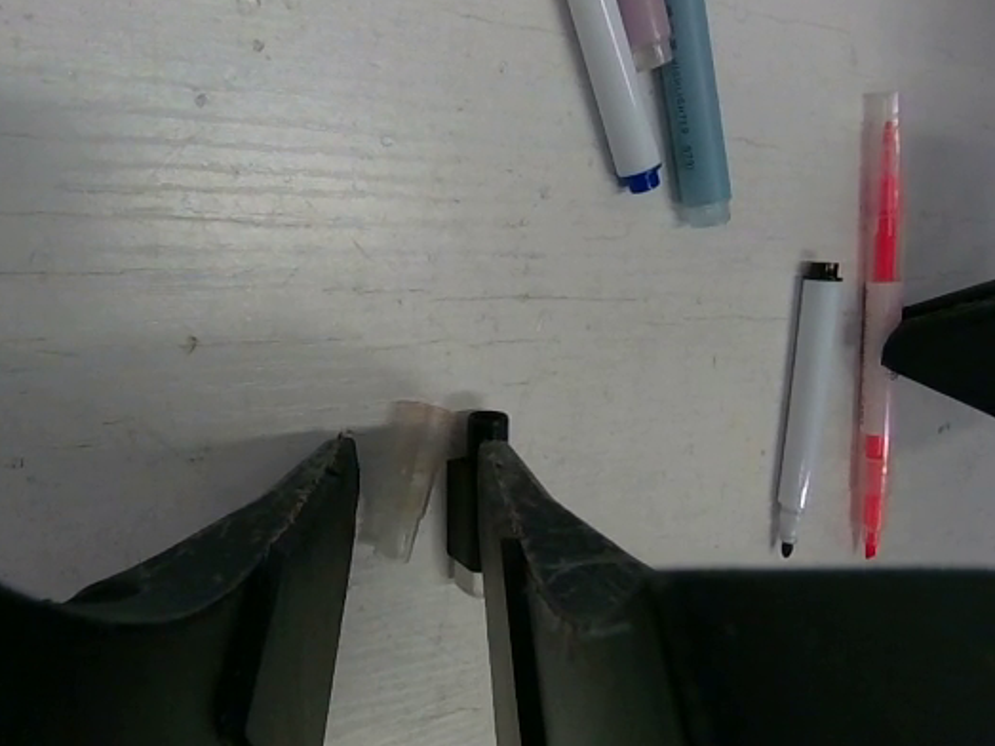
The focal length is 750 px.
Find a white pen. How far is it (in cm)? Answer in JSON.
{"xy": [820, 307], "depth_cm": 20.6}
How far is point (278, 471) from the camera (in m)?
0.15
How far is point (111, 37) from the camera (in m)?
0.12
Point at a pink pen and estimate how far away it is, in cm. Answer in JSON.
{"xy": [883, 179], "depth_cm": 21.6}
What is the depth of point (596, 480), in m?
0.19
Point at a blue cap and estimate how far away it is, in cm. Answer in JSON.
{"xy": [638, 183], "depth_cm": 16.8}
